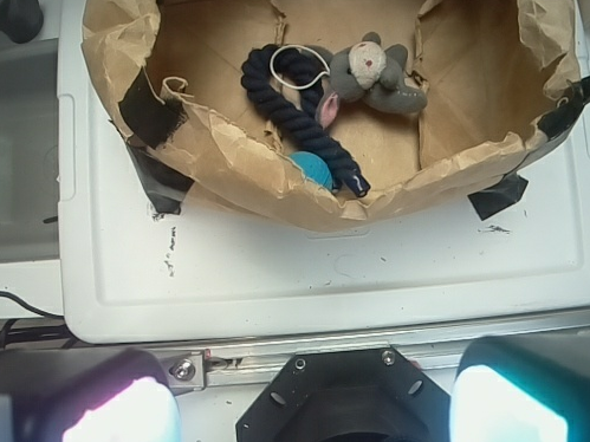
From the lens, point (397, 157) is about 0.29 meters away.
Looking through the camera, point (543, 89) is about 0.18 meters away.
Point (587, 63) sits 0.29 meters from the camera.
